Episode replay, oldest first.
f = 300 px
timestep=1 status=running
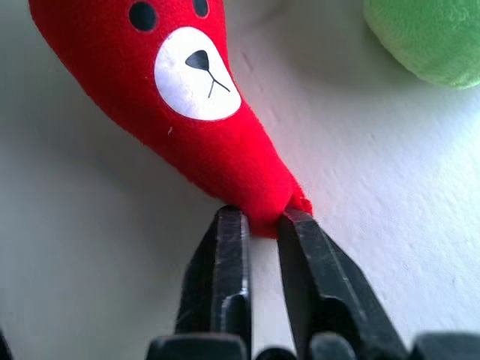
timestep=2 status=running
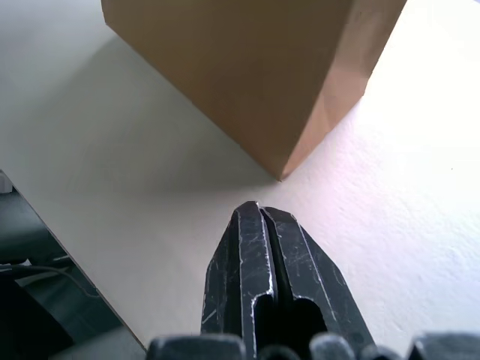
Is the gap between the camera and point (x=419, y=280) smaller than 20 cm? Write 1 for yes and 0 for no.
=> 1
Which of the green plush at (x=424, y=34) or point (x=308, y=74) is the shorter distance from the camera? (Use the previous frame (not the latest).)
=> the green plush at (x=424, y=34)
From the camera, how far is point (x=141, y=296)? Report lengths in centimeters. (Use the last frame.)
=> ~14.5 cm
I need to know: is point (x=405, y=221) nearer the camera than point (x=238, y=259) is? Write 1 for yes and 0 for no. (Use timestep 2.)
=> 0
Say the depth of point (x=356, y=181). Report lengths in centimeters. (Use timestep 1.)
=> ~11.4 cm
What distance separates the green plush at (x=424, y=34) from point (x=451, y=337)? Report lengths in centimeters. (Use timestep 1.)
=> ~9.1 cm
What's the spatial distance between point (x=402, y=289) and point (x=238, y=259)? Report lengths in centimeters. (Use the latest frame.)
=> ~11.4 cm
